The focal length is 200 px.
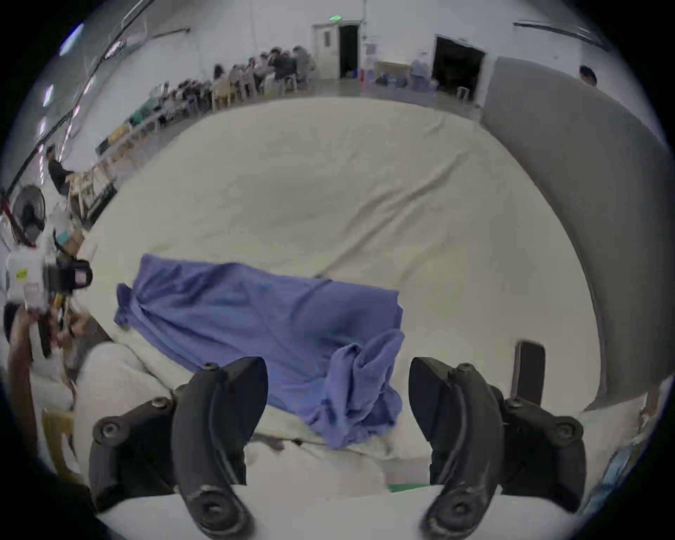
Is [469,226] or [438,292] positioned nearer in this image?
[438,292]

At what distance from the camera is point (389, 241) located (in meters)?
0.322

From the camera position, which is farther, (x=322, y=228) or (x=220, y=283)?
(x=322, y=228)

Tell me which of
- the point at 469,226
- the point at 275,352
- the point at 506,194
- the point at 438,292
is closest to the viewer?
the point at 275,352

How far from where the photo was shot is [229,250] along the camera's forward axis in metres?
0.327

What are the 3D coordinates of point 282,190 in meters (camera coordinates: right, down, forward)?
(-0.119, -0.175, 0.404)

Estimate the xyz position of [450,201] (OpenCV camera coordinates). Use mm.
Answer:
(248, -151, 378)

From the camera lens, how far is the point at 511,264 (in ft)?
0.958

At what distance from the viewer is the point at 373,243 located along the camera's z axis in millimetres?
320

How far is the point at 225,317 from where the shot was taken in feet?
0.840

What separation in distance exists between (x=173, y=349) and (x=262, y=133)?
763mm

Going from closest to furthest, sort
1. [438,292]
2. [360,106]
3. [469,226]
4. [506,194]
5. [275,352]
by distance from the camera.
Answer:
1. [275,352]
2. [438,292]
3. [469,226]
4. [506,194]
5. [360,106]

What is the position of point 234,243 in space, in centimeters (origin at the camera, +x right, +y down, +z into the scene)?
(-18.9, -5.0, 33.4)

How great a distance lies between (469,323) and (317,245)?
268mm

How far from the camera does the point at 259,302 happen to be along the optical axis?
25.5 cm

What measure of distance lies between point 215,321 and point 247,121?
101.6 centimetres

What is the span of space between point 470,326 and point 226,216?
491 millimetres

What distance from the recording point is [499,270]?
0.287 metres

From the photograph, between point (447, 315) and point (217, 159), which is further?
point (217, 159)

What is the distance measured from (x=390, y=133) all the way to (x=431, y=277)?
0.561 metres

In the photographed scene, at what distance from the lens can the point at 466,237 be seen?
325 mm

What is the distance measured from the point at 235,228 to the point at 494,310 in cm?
48.5

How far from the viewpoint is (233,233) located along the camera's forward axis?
0.346m
